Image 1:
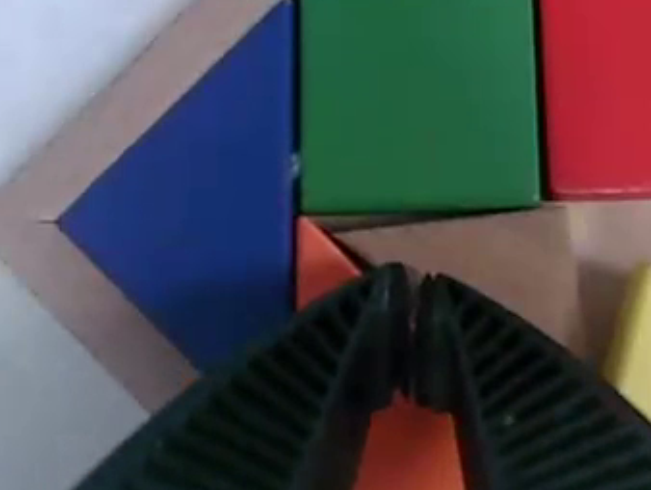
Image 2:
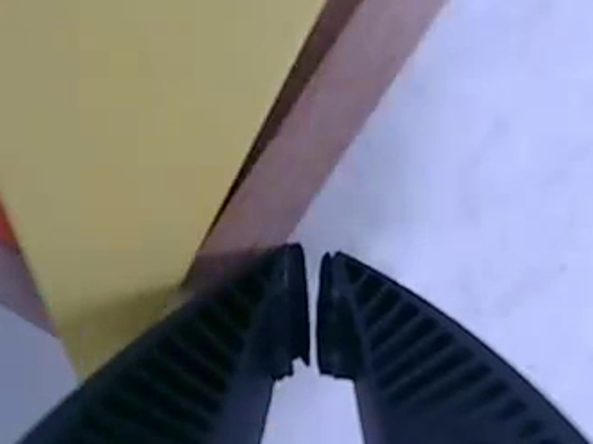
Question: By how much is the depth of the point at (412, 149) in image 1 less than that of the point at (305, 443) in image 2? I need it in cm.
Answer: 2.6 cm

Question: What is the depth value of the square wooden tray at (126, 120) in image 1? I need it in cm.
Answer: 13.8 cm

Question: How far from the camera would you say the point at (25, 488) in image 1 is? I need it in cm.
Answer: 14.2 cm

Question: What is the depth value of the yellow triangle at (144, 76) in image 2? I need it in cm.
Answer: 12.2 cm

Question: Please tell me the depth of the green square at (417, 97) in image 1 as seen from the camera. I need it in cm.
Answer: 12.8 cm

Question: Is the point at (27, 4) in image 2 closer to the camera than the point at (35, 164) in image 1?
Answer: Yep

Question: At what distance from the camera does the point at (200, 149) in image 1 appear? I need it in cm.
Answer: 13.5 cm

